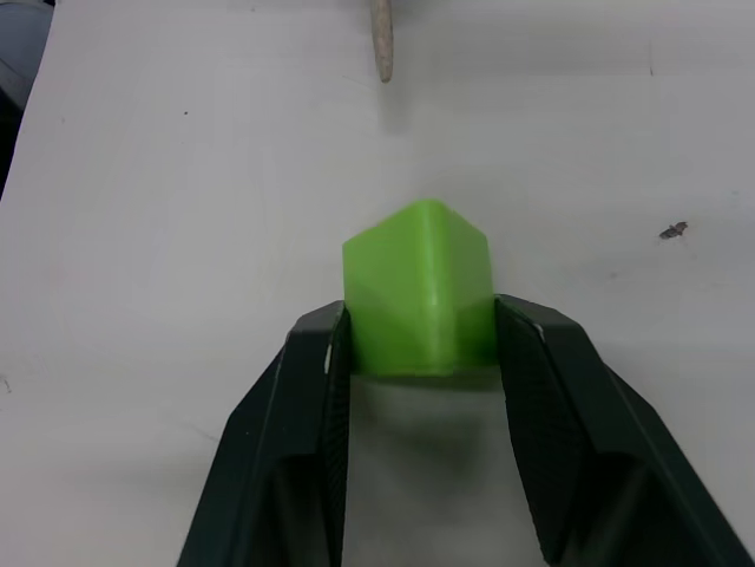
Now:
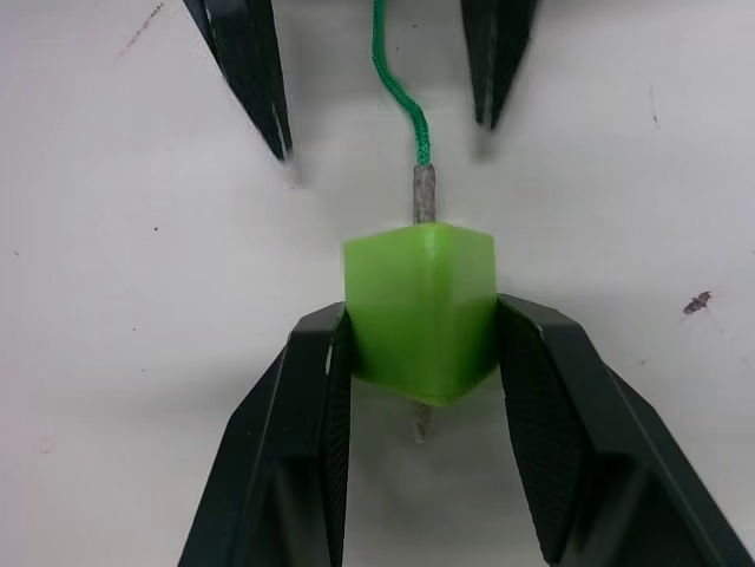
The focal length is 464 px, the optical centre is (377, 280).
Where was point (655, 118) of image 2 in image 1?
[651, 69]
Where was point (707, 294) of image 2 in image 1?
[684, 224]
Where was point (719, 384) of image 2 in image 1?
[689, 310]
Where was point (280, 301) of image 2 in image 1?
[275, 187]
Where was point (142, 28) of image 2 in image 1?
out of view
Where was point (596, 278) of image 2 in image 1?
[576, 199]
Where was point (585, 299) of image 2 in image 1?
[564, 216]
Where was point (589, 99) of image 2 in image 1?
[588, 47]
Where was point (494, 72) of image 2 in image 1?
moved
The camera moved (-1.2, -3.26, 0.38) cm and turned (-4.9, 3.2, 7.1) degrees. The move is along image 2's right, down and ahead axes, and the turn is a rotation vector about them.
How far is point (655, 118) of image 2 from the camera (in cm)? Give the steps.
Same point in image 1: (651, 69)
Lens distortion: small
Without the rotation = (651, 69) rotated by (4.9, -3.2, -7.1) degrees = (598, -5)
Disparity in y = -5 - 118 = -123 px
Pixels from centre = -5 - 280 = -285 px
Depth = (focal length × move down - pixels from centre × move ahead) / disparity = (464 × (-3.26) - (-285) × 0.38) / (-123) = (-1512.64 - (-108.3)) / (-123) = -1404.34 / (-123) = 11.4 cm
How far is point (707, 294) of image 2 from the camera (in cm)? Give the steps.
Same point in image 1: (684, 224)
Lens distortion: small
Without the rotation = (684, 224) rotated by (4.9, -3.2, -7.1) degrees = (642, 150)
Disparity in y = 150 - 294 = -144 px
Pixels from centre = 150 - 280 = -130 px
Depth = (focal length × move down - pixels from centre × move ahead) / disparity = (464 × (-3.26) - (-130) × 0.38) / (-144) = (-1512.64 - (-49.4)) / (-144) = -1463.24 / (-144) = 10.2 cm
